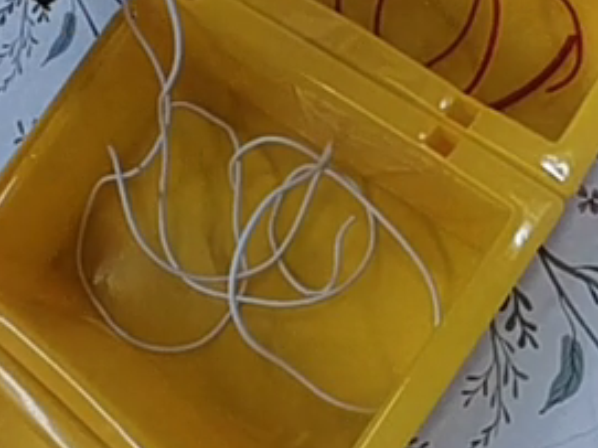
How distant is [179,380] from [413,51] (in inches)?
5.83

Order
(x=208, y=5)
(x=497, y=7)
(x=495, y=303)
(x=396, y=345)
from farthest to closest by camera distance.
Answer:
(x=497, y=7)
(x=396, y=345)
(x=208, y=5)
(x=495, y=303)

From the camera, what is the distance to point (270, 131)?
10.95 inches

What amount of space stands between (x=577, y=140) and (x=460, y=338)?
58mm

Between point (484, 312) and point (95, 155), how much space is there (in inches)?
6.33

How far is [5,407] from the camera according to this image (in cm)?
28.0

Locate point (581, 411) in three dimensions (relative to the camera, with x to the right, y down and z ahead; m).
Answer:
(0.094, 0.064, 0.236)

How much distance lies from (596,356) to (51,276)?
0.655 ft

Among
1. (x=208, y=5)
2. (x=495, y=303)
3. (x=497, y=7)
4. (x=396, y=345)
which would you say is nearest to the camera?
(x=495, y=303)

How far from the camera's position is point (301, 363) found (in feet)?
0.848

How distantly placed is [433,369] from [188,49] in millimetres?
148

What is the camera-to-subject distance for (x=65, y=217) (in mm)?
277

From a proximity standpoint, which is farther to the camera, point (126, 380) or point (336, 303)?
point (336, 303)

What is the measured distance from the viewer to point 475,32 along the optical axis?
0.272 metres

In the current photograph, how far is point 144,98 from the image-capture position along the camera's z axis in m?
0.275

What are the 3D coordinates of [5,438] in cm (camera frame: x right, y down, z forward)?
(-11.8, 8.4, 27.7)

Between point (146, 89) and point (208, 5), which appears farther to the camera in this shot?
point (146, 89)

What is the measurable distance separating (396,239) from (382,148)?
0.180ft

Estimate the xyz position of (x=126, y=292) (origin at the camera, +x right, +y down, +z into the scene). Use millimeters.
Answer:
(-65, 26, 279)

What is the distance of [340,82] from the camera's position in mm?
197

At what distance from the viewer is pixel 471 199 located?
198 millimetres

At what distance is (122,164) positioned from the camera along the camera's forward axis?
285 millimetres
